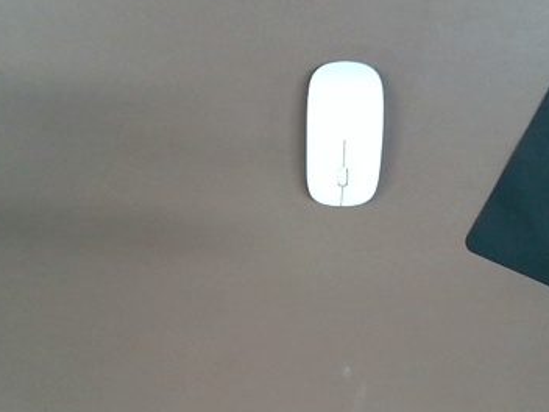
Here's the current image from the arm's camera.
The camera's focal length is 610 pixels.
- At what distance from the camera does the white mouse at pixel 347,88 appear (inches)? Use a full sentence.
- In camera coordinates, the white mouse at pixel 347,88 has a depth of 17.8 in.
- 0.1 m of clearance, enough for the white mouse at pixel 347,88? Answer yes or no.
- yes
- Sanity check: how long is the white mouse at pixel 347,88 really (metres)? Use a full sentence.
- Physically, the white mouse at pixel 347,88 is about 0.111 m in length.
